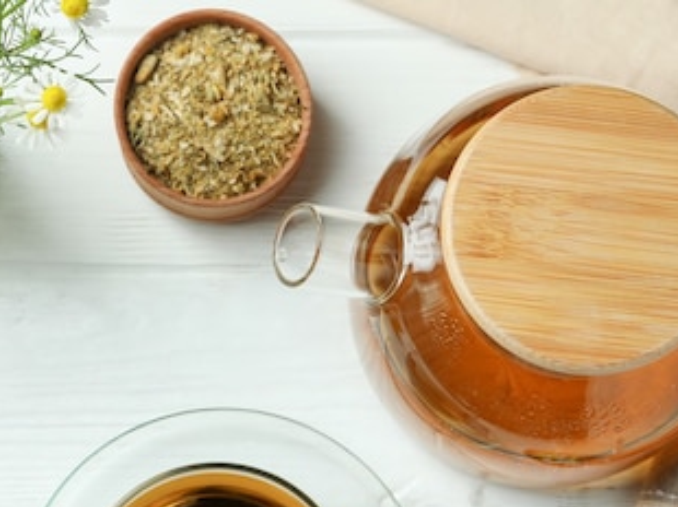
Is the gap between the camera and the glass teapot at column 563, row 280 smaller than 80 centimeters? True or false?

True

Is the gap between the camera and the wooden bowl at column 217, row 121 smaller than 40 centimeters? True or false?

False

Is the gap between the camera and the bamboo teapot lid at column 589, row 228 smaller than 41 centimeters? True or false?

False

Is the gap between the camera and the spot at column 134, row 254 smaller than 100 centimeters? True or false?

True

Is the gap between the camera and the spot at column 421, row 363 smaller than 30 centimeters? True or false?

False

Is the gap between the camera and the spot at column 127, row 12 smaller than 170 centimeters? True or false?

True

